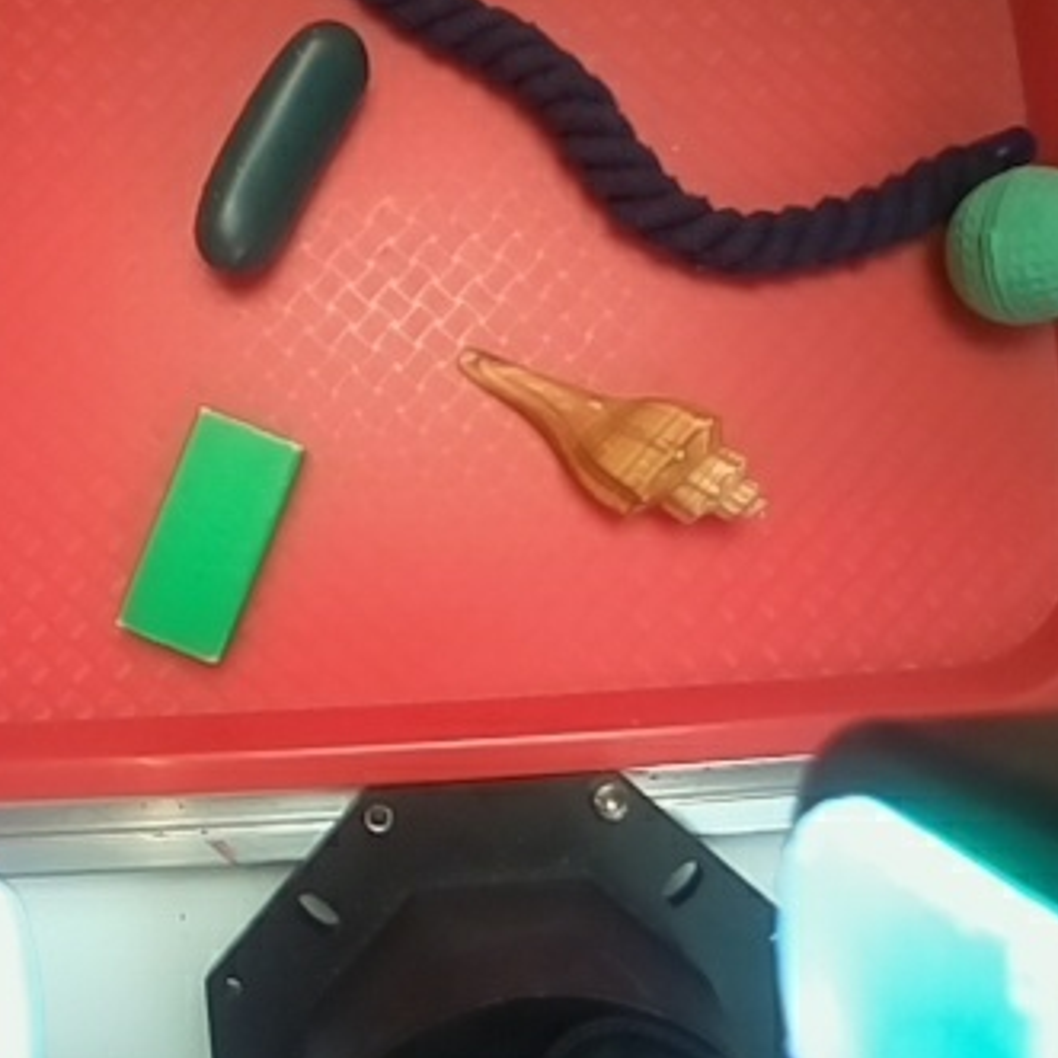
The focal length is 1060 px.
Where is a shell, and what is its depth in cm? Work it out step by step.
Location: (640, 455)
Opposite edges: (595, 500), (621, 401)
Size in the image = √((621 - 595)² + (500 - 401)²) = 102 px
True size ≈ 2.6 cm
Distance = focal length · true size / size in the image = 1060 · 2.6 / 102 = 27.0 cm
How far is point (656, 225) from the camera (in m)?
0.27
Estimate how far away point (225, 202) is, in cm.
26.5
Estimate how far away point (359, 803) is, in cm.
27.0
